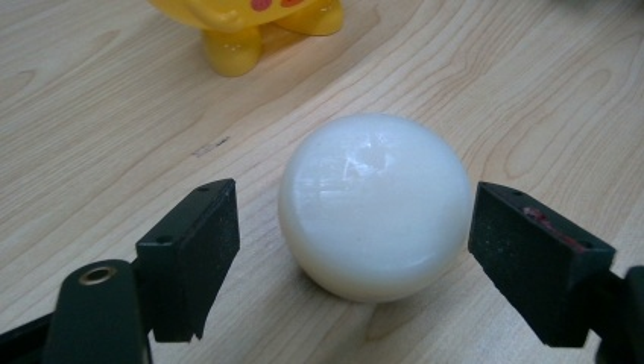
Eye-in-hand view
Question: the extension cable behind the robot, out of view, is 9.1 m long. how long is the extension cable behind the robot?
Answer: the extension cable is 9.1 m long.

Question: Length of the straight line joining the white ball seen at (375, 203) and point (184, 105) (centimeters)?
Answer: 12.2

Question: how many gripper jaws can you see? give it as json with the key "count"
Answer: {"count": 2}

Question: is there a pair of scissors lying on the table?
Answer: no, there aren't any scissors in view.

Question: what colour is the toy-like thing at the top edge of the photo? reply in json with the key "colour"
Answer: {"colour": "yellow"}

